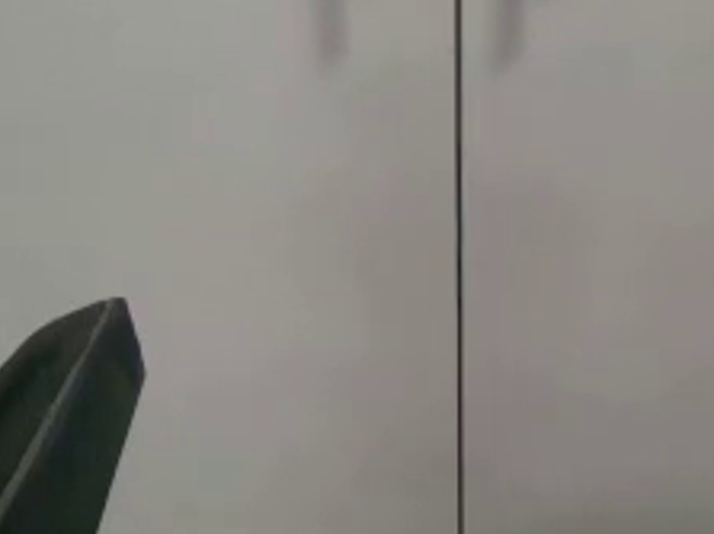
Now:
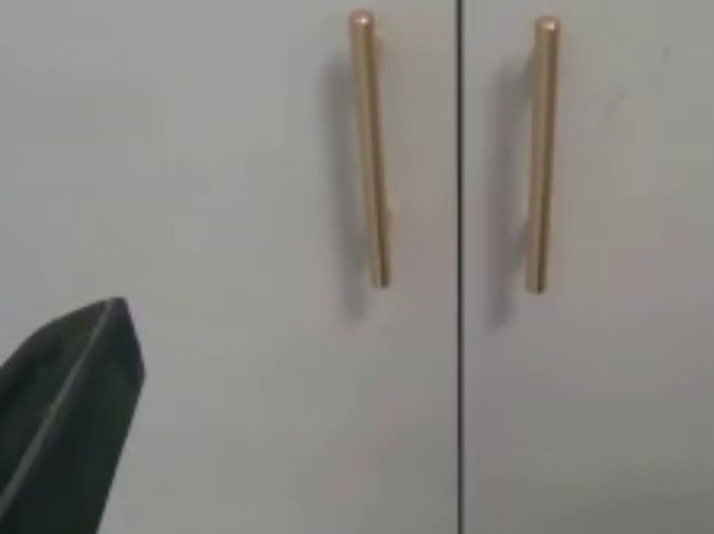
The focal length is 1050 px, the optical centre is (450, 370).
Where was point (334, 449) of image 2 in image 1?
[311, 247]
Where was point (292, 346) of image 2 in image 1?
[258, 99]
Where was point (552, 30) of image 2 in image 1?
out of view
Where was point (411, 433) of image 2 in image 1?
[401, 222]
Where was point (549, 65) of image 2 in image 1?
out of view
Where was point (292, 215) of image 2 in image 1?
out of view
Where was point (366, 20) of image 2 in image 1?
out of view
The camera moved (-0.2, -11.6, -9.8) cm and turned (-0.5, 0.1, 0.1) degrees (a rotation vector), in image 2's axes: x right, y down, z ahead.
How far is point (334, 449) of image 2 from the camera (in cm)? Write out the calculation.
Match in image 1: (311, 247)
Lens distortion: small
Without the rotation = (311, 247) rotated by (0.5, -0.1, -0.1) degrees = (309, 238)
Shift in y = 238 − 449 = -211 px
Pixels from centre = 238 − 370 = -132 px
Depth = (focal length × move down − pixels from centre × move ahead) / shift = (1050 × (-11.6) − (-132) × (-9.8)) / (-211) = (-12180 − 1293.6) / (-211) = -13473.6 / (-211) = 63.9 cm
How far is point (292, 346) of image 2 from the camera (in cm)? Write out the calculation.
Match in image 1: (258, 99)
Lens distortion: small
Without the rotation = (258, 99) rotated by (0.5, -0.1, -0.1) degrees = (255, 89)
Shift in y = 89 − 346 = -257 px
Pixels from centre = 89 − 370 = -281 px
Depth = (focal length × move down − pixels from centre × move ahead) / shift = (1050 × (-11.6) − (-281) × (-9.8)) / (-257) = (-12180 − 2753.8) / (-257) = -14933.8 / (-257) = 58.1 cm
